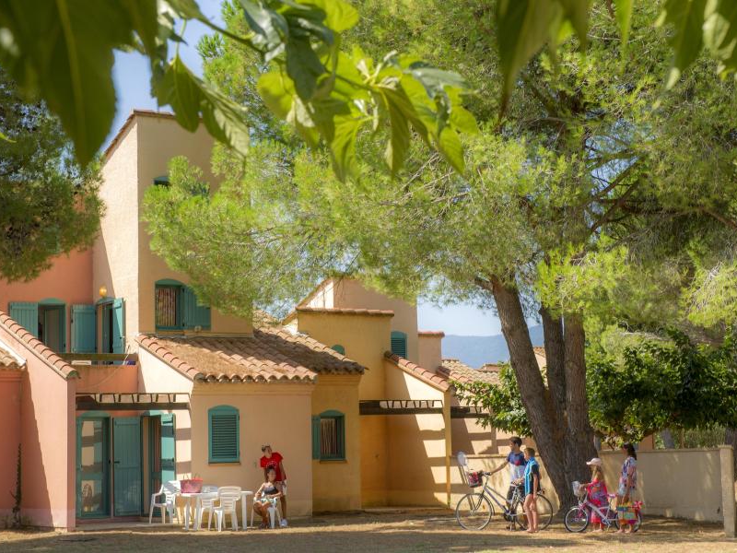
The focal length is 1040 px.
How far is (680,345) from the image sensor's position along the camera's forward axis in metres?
19.2

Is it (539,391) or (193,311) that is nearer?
(539,391)

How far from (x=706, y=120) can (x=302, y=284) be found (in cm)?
713

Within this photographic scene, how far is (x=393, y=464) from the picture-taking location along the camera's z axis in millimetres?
24041

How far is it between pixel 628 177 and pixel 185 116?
46.9 ft

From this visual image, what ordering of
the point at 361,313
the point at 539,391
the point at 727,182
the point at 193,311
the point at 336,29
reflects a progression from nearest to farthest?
the point at 336,29 < the point at 727,182 < the point at 539,391 < the point at 193,311 < the point at 361,313

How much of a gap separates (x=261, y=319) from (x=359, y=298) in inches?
161

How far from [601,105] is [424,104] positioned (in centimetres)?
1338

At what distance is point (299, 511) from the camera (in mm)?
19347

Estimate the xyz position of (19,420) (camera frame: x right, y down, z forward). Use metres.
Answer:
(-6.18, 2.56, 18.60)

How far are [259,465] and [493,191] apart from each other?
7.95 metres

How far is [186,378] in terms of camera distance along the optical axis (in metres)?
18.5

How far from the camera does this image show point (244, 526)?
1758 cm

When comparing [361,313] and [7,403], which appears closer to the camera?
[7,403]

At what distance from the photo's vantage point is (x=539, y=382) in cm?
1740

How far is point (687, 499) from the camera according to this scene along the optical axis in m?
17.7

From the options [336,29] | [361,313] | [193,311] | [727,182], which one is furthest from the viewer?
[361,313]

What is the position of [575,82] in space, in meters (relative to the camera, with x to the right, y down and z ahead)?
(2.84, -2.66, 14.30)

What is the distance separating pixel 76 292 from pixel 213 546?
8778 mm

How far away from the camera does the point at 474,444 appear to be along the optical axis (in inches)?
1008

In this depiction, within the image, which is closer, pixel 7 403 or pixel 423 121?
pixel 423 121

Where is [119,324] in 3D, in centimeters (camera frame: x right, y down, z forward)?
(-493, 96, 2074)

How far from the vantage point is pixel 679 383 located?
1874cm
